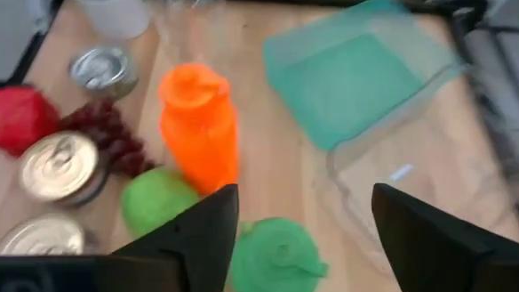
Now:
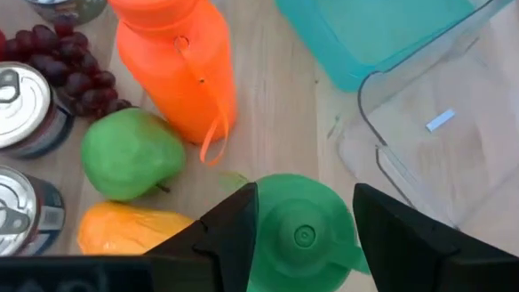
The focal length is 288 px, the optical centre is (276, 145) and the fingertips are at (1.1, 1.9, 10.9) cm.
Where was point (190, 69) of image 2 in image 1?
[209, 144]
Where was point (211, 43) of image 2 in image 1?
[225, 125]
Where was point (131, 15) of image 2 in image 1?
[176, 112]
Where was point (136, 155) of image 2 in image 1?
[165, 204]
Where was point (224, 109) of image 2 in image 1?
[231, 169]
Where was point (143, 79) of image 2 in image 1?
[176, 149]
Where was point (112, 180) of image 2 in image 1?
[147, 223]
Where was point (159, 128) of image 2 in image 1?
[182, 184]
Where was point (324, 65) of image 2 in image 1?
[307, 131]
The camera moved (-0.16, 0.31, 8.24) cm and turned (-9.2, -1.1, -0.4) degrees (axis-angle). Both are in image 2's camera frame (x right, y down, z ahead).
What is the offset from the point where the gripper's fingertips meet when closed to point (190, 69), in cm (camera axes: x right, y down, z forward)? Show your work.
Same point in image 1: (209, 144)
Lens distortion: small
Without the rotation = (209, 144) rotated by (9.2, 1.1, 0.4) degrees = (214, 97)
Disparity in y = 97 − 69 = 28 px
Pixels from centre = 97 − 145 = -48 px
Depth = (focal length × move down − pixels from centre × move ahead) / disparity = (288 × 0.31 − (-48) × 8.24) / 28 = (89.28 − (-395.52)) / 28 = 484.8 / 28 = 17.3 cm
Right of the camera = (x − centre x) × depth / focal length = (190 − 276) × 17.3 / 288 = -5.2 cm
Down from the camera = (y − centre y) × depth / focal length = (69 − 145) × 17.3 / 288 = -4.6 cm
From the fingertips = (right, down, depth) − fingertips = (-5.2, -4.6, 17.3) − (1.1, 1.9, 10.9) = (-6.3, -6.5, 6.4) cm
Between the fingers? no
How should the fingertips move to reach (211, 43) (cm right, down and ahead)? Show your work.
Same point in image 1: (225, 125)
Lens distortion: small
Without the rotation = (225, 125) rotated by (9.2, 1.1, 0.4) degrees = (230, 77)
Disparity in y = 77 − 43 = 34 px
Pixels from centre = 77 − 145 = -68 px
Depth = (focal length × move down − pixels from centre × move ahead) / disparity = (288 × 0.31 − (-68) × 8.24) / 34 = (89.28 − (-560.32)) / 34 = 649.6 / 34 = 19.1 cm
Right of the camera = (x − centre x) × depth / focal length = (211 − 276) × 19.1 / 288 = -4.3 cm
Down from the camera = (y − centre y) × depth / focal length = (43 − 145) × 19.1 / 288 = -6.8 cm
From the fingertips = (right, down, depth) − fingertips = (-4.3, -6.8, 19.1) − (1.1, 1.9, 10.9) = (-5.4, -8.7, 8.2) cm
Between the fingers? no
